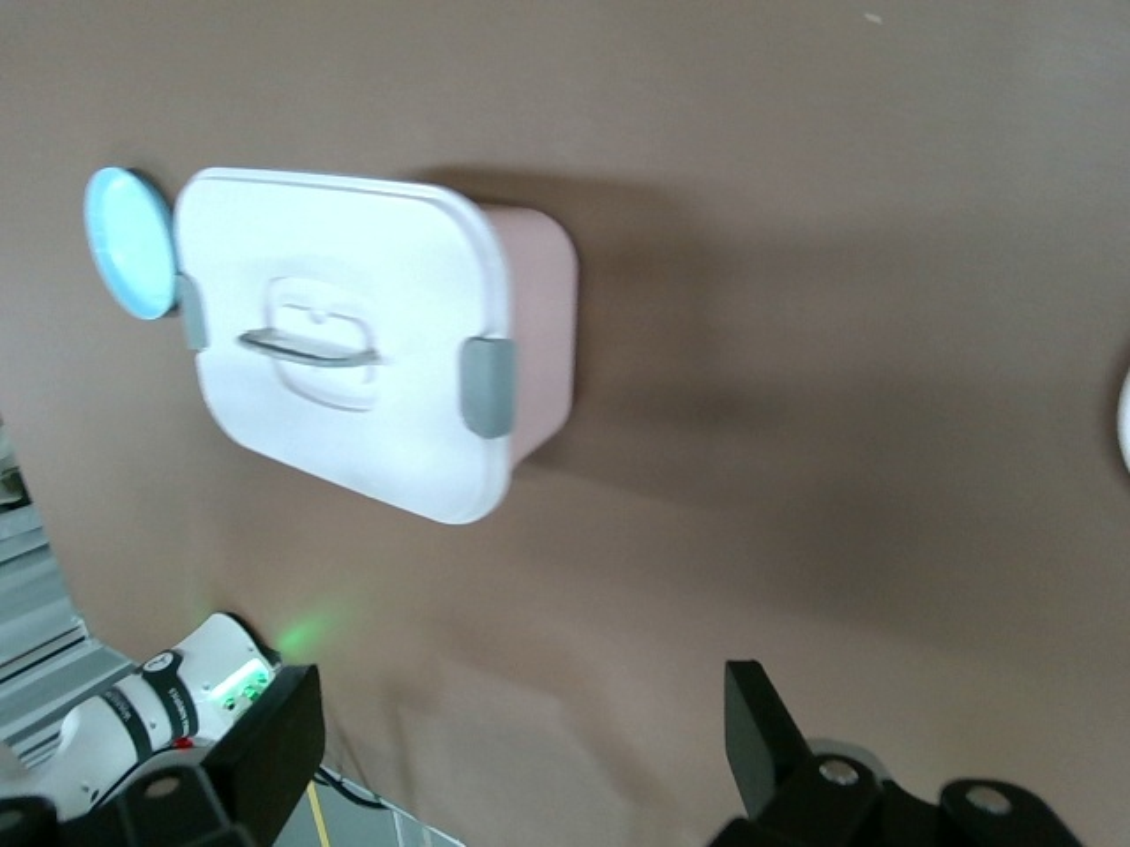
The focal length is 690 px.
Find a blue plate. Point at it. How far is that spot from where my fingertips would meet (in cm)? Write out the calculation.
Where the fingertips would meet: pixel (523, 674), depth ~ 16.4 cm
Blue plate: pixel (128, 212), depth ~ 83.7 cm
Forward = object depth - fingertip depth = 83.7 - 16.4 = 67.3 cm
Right of the fingertips ~ -53.4 cm
Down from the fingertips ~ -32.4 cm
Total distance = sqrt(forward**2 + right**2 + down**2) = sqrt(67.3**2 + (-53.4)**2 + (-32.4)**2) = 91.8 cm
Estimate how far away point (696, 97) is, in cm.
46.0
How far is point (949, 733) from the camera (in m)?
0.508
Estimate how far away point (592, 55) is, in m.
0.488
